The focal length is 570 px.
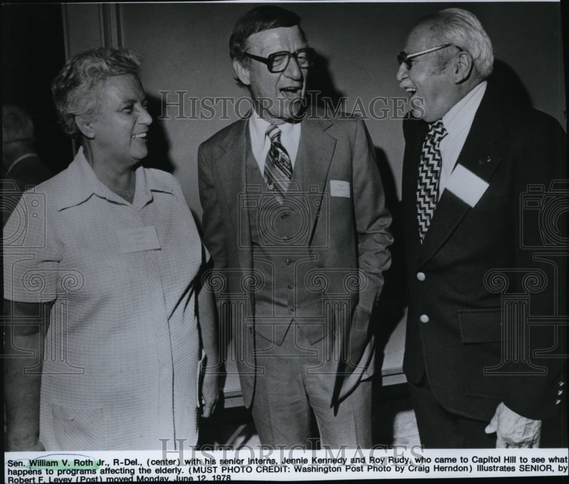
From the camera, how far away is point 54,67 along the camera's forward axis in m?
2.20

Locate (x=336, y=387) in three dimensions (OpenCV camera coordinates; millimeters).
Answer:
(201, 561, 2217)

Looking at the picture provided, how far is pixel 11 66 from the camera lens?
226 cm

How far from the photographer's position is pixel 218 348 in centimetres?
230

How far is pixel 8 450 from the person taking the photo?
87.4 inches

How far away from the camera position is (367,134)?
7.17 ft

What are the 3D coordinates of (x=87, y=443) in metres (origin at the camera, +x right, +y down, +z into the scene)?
(-0.75, 0.76, 2.18)

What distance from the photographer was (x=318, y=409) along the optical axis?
2223 mm

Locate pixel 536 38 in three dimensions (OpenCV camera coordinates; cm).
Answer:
(106, -86, 242)

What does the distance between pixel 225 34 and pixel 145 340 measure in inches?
48.0

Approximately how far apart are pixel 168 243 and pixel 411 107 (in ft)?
3.58

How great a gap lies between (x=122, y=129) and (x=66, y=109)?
0.72ft

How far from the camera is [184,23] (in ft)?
7.43

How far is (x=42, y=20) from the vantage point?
7.37 ft

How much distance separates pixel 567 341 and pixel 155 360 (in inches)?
63.4

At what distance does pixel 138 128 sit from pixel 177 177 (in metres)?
0.26

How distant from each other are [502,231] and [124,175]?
4.58 feet

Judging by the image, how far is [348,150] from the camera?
215 cm
